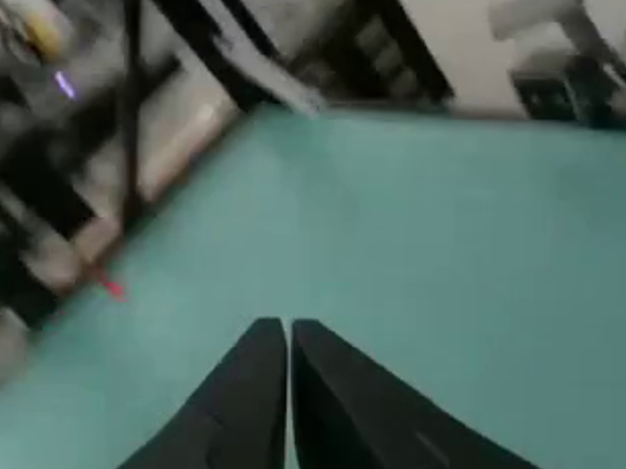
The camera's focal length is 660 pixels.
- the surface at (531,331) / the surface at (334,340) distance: 27cm
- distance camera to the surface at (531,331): 35cm
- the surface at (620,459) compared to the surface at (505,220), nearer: The surface at (620,459)
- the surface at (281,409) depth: 7cm
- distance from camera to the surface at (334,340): 10cm
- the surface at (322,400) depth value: 8cm
